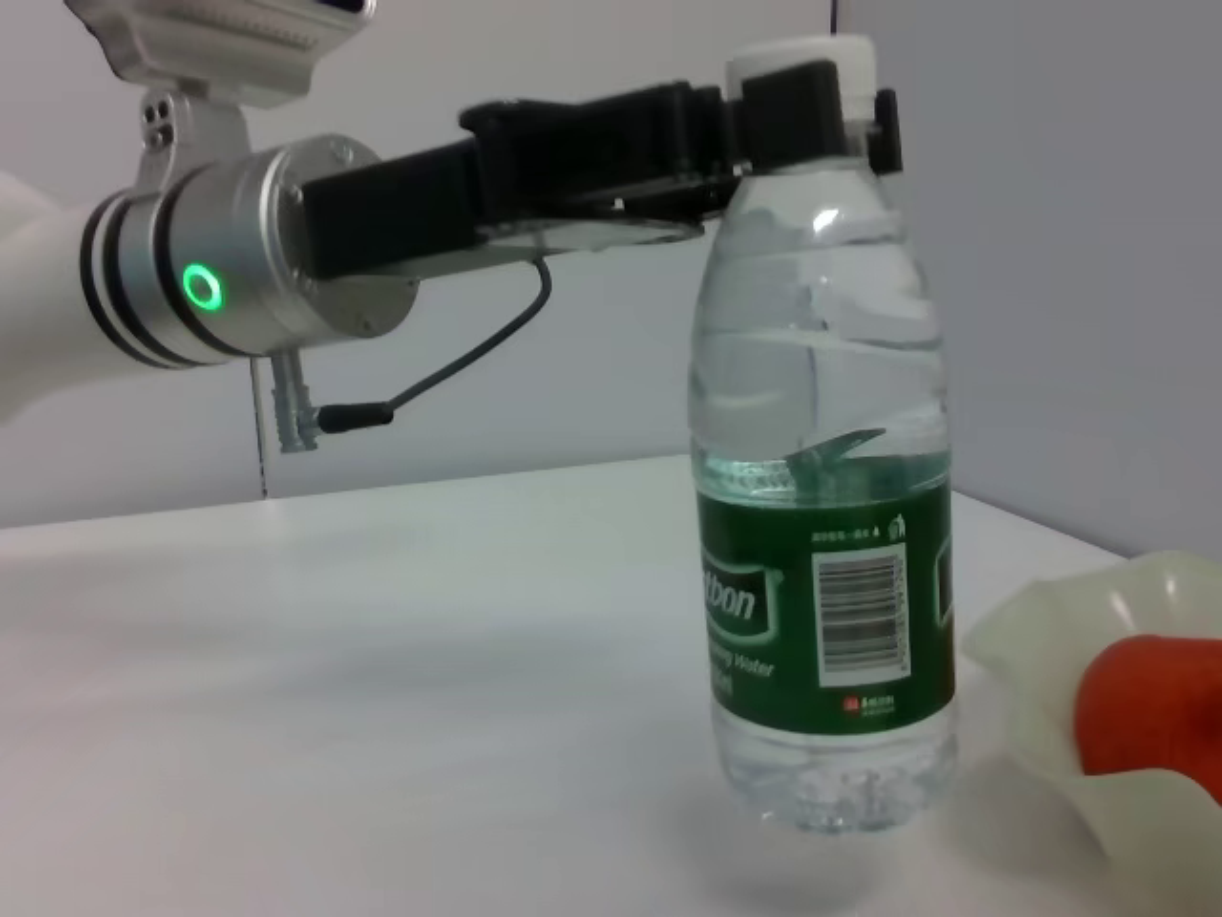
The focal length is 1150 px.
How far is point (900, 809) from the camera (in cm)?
25.8
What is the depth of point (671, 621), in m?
0.532
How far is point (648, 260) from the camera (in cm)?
79.5
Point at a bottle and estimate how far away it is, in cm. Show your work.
Pixel: (821, 447)
Edge pixels: (794, 40), (845, 832)
Size in the image = sqrt((845 - 794)^2 + (832 - 40)^2) = 794 px
Real size ≈ 17.0 cm
Distance = focal length * real size / size in the image = 1150 * 17.0 / 794 = 24.6 cm
